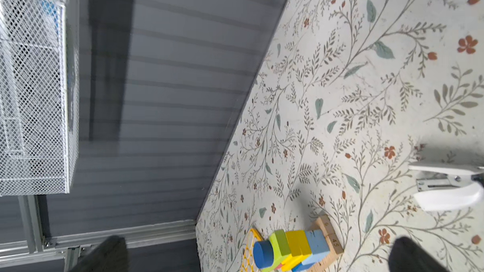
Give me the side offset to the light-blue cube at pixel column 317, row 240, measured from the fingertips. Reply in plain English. Estimate: 8.1 cm right.
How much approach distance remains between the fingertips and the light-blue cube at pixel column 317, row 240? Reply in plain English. Looks like 18.0 cm.
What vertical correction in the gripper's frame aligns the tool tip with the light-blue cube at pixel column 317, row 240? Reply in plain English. It's 23.8 cm down in the gripper's frame.
